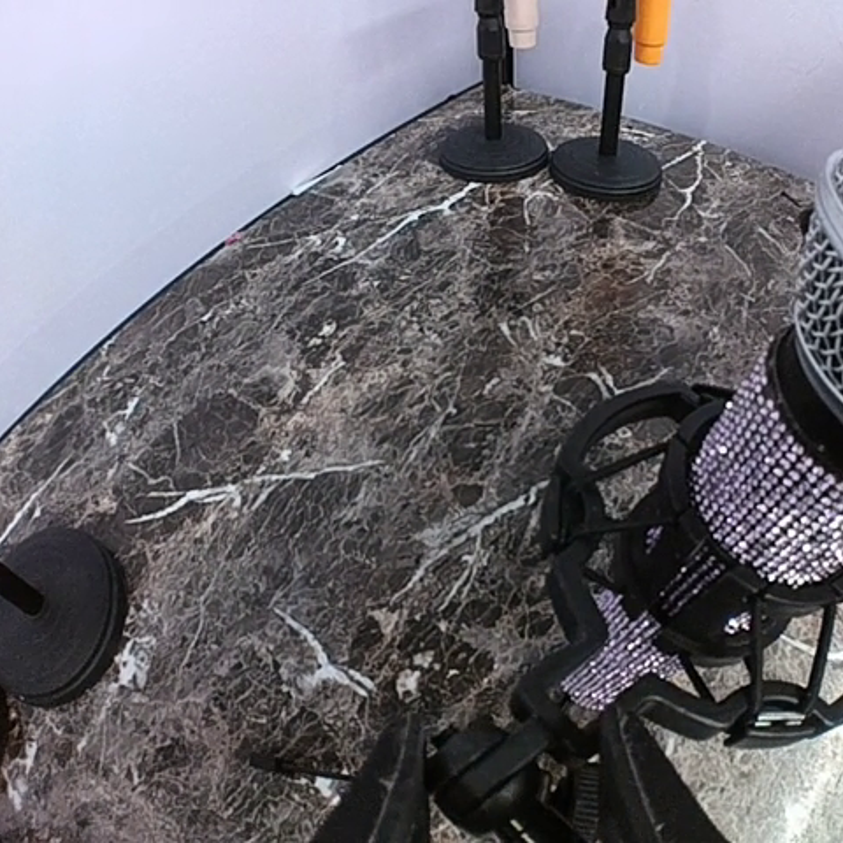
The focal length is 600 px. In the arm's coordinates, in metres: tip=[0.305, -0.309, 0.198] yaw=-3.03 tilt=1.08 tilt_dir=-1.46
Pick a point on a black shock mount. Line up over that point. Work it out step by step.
Black shock mount: at (573, 508)
Where the gripper would land: (518, 793)
Error right in the picture ≈ 0.013 m
Error up in the picture ≈ 0.050 m
Picture right, in the arm's axes = (cos(yaw), sin(yaw)) = (cos(-3.03), sin(-3.03)) = (-0.994, -0.111)
Picture up, in the arm's axes = (-sin(yaw), cos(yaw)) = (0.111, -0.994)
Move = error right × picture right + error up × picture up = 0.013 × (-0.994, -0.111) + 0.050 × (0.111, -0.994) = (-0.007, -0.051) m
Target = tip + move = (0.305, -0.309) + (-0.007, -0.051) = (0.298, -0.360) m
Length of the move = √((-0.007)² + (-0.051)²) = 0.051 m
Lined up already (within 0.02 m)? 0.051 ≥ 0.02, so no
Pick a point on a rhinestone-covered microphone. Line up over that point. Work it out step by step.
Rhinestone-covered microphone: at (794, 483)
Where the gripper would land: (518, 793)
Error right in the picture ≈ 0.043 m
Error up in the picture ≈ 0.029 m
Picture right, in the arm's axes = (cos(yaw), sin(yaw)) = (cos(-3.03), sin(-3.03)) = (-0.994, -0.111)
Picture up, in the arm's axes = (-sin(yaw), cos(yaw)) = (0.111, -0.994)
Move = error right × picture right + error up × picture up = 0.043 × (-0.994, -0.111) + 0.029 × (0.111, -0.994) = (-0.040, -0.034) m
Target = tip + move = (0.305, -0.309) + (-0.040, -0.034) = (0.265, -0.343) m
Length of the move = √((-0.040)² + (-0.034)²) = 0.052 m
Lined up already (within 0.02 m)? 0.052 ≥ 0.02, so no
